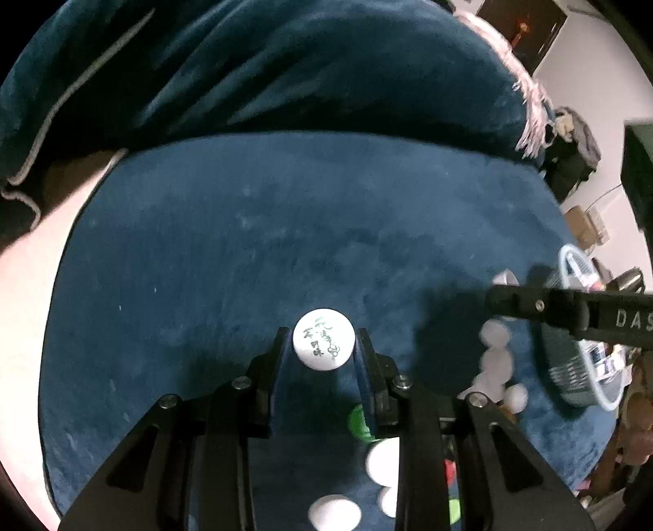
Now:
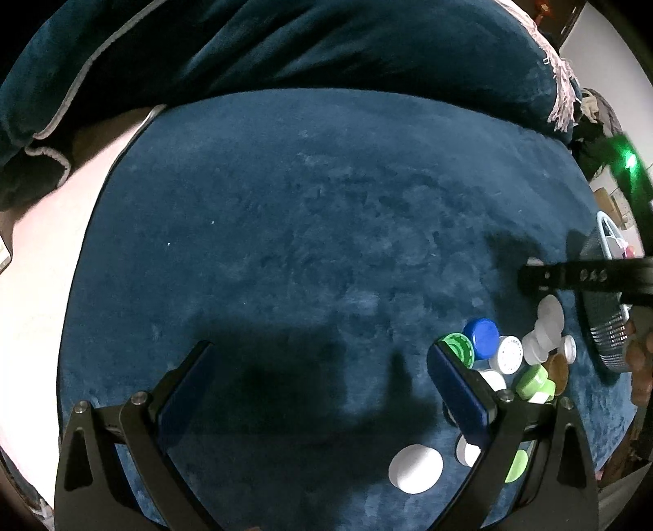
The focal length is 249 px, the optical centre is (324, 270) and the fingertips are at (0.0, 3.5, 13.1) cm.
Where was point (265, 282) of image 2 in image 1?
[198, 349]
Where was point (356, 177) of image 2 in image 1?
[290, 239]
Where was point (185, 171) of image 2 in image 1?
[136, 230]
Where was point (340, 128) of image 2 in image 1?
[283, 181]
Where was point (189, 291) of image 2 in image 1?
[138, 352]
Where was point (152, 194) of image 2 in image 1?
[107, 253]
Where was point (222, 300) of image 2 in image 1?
[163, 364]
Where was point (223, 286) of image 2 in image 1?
[164, 350]
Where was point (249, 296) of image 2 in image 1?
[184, 361]
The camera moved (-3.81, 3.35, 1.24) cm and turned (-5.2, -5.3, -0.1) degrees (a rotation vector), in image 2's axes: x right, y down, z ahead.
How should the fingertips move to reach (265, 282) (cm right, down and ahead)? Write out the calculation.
Match in image 1: (198, 349)
Lens distortion: too large to triangulate
Depth by eye ≈ 15.4 cm
Right of the camera = (x - centre x) × depth / focal length = (265 - 324) × 15.4 / 249 = -3.6 cm
Down from the camera = (y - centre y) × depth / focal length = (282 - 270) × 15.4 / 249 = 0.7 cm
Offset = (right, down, depth) - fingertips = (-3.6, 0.7, 15.4) - (0.0, 3.5, 13.1) = (-3.6, -2.8, 2.3) cm
Is that point where the fingertips would close? no
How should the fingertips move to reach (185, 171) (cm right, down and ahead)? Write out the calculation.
Match in image 1: (136, 230)
Lens distortion: too large to triangulate
Depth by eye ≈ 18.5 cm
Right of the camera ≈ -12.4 cm
Down from the camera ≈ -8.8 cm
Offset = (right, down, depth) - fingertips = (-12.4, -8.8, 18.5) - (0.0, 3.5, 13.1) = (-12.4, -12.3, 5.4) cm
Is that point where the fingertips would close? no
